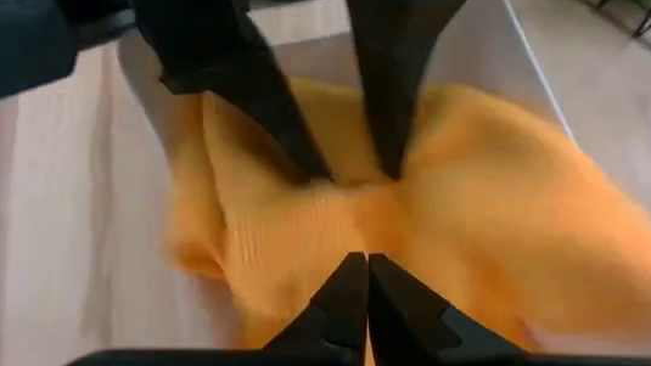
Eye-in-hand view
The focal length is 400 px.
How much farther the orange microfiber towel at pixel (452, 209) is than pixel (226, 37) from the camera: 0.04 m.
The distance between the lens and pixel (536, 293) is 0.13 m.
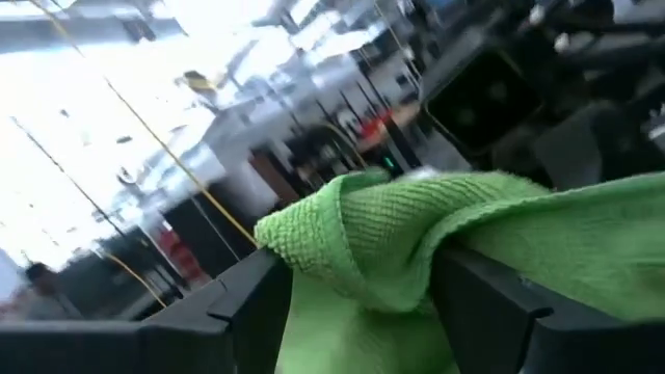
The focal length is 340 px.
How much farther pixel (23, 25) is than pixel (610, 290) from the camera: 3.17 m.
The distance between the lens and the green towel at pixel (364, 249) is 0.09 m.
